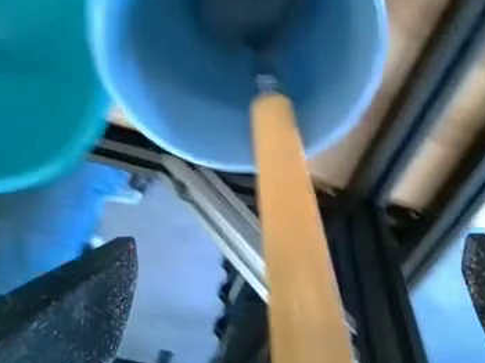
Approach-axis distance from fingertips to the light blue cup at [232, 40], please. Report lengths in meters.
0.104m or so.
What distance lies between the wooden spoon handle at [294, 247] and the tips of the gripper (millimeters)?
Close to 5mm.
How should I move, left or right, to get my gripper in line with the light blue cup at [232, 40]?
It's left for the light blue cup at [232, 40].
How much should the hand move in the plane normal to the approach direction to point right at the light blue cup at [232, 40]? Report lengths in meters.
It's 0.022m to the left and 0.042m up.
